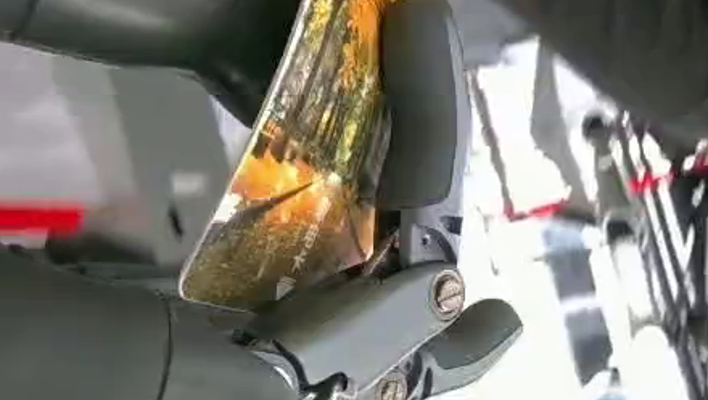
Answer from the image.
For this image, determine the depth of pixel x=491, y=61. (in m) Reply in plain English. Pixel x=491, y=61 lies at roughly 3.79 m from the camera.
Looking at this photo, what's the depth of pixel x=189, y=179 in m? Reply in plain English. Pixel x=189, y=179 lies at roughly 1.17 m from the camera.
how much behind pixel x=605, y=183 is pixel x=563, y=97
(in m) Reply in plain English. Behind pixel x=605, y=183, at a greater camera distance, sits pixel x=563, y=97, by 1.46 m.
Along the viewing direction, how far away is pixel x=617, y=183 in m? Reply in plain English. Pixel x=617, y=183 appears at a camera distance of 1.74 m.
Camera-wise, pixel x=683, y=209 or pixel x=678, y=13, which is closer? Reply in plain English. Pixel x=683, y=209 and pixel x=678, y=13 differ in depth, and the closer of them is pixel x=678, y=13.
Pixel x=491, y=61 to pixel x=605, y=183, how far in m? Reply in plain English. The estimated distance from pixel x=605, y=183 to pixel x=491, y=61 is 2.16 m.
